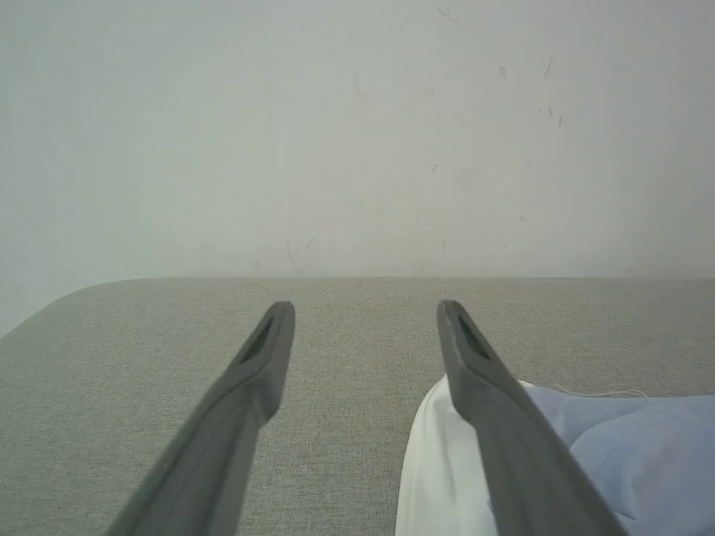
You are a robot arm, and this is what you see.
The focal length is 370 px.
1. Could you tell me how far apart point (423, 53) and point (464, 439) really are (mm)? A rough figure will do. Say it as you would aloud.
Four hundred seventy millimetres
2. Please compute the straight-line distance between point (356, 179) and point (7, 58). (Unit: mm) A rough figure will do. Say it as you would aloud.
Five hundred thirteen millimetres
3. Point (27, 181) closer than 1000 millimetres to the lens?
Yes
